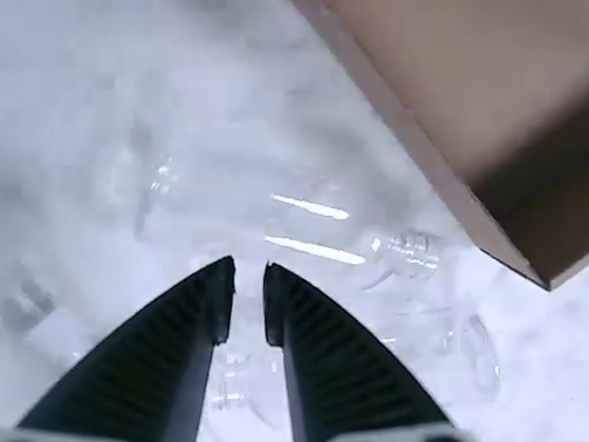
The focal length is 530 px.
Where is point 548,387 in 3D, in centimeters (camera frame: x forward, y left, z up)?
(24.8, -11.7, -7.7)

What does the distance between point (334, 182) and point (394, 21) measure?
0.214 ft

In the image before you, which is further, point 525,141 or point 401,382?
point 525,141

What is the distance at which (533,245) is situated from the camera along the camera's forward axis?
201mm

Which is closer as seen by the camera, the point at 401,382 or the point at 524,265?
the point at 401,382

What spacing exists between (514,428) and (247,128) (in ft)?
0.610

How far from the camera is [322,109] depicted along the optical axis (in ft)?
0.692

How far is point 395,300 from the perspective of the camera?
232 millimetres

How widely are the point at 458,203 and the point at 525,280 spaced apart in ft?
0.204

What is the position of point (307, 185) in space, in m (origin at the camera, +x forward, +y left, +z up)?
(0.217, -0.005, 0.014)

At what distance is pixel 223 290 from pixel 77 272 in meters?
0.114

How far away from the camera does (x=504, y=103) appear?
0.213 m

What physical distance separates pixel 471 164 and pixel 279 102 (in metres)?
0.082

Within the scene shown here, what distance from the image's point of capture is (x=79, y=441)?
7.5 centimetres

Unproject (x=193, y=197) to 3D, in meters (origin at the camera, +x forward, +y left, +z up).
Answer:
(0.214, 0.041, 0.010)

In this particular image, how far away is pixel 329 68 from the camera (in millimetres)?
209

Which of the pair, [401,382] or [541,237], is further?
[541,237]

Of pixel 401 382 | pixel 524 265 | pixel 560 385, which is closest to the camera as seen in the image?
pixel 401 382

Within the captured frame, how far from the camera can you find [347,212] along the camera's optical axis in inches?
8.69

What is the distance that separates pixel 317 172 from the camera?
21.6 centimetres

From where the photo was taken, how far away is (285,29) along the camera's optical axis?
20.6cm

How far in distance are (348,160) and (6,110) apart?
0.444 ft

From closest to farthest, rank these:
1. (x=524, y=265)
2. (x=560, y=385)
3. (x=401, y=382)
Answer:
(x=401, y=382) → (x=524, y=265) → (x=560, y=385)
